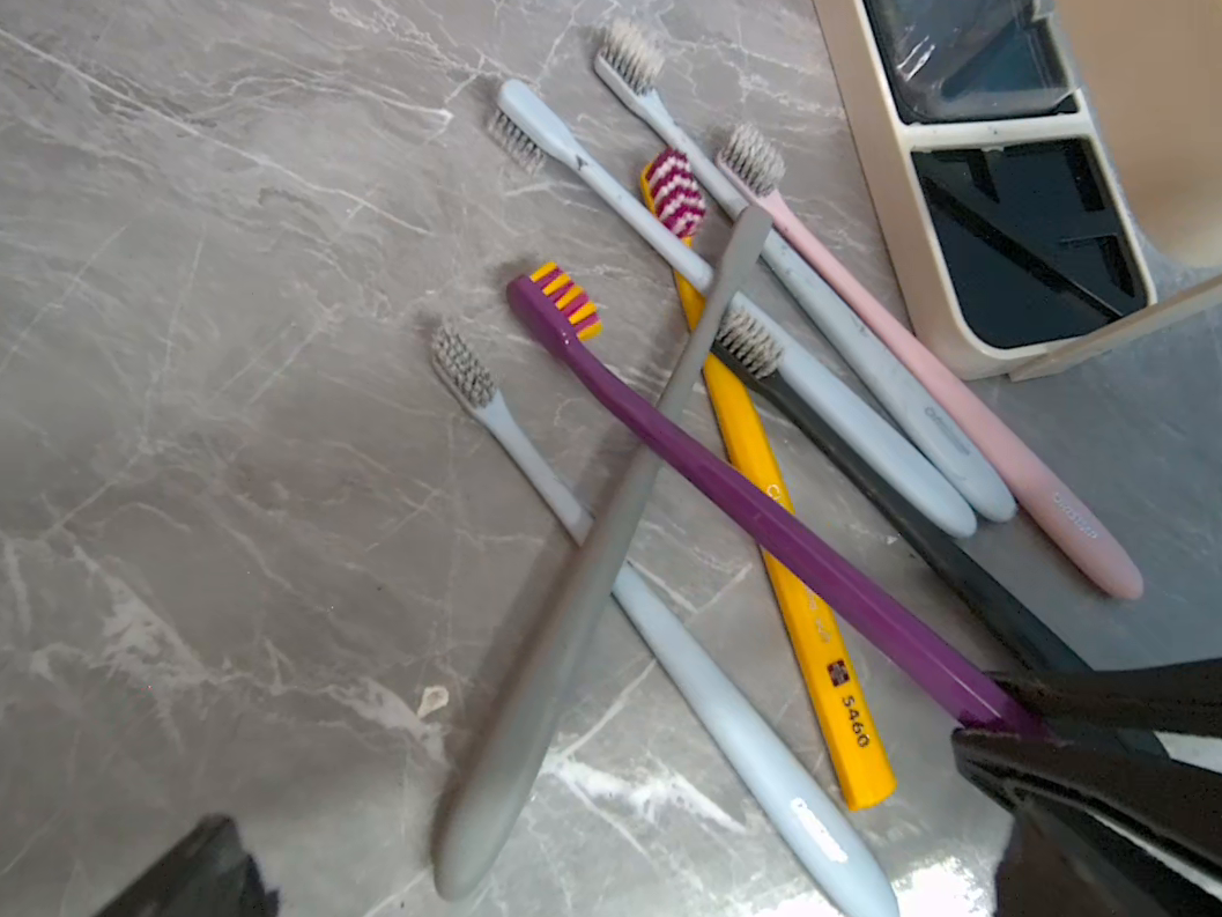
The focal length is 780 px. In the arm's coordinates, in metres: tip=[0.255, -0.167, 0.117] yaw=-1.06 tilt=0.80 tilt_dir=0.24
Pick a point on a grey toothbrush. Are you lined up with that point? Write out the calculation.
Grey toothbrush: at (511, 754)
Going straight down, the gripper lands at: (520, 761)
Offset right in the picture ≈ -0.003 m
Offset up in the picture ≈ 0.001 m
Picture right, in the arm's axes = (cos(yaw), sin(yaw)) = (cos(-1.06), sin(-1.06)) = (0.489, -0.872)
Picture up, in the arm's axes = (-sin(yaw), cos(yaw)) = (0.872, 0.489)
Move = offset right × picture right + offset up × picture up = -0.003 × (0.489, -0.872) + 0.001 × (0.872, 0.489) = (-0.001, 0.003) m
Goal = tip + move = (0.255, -0.167) + (-0.001, 0.003) = (0.254, -0.164) m
Distance to move = √((-0.001)² + 0.003²) = 0.003 m
Lined up (within 0.02 m)? 0.003 < 0.02, so yes
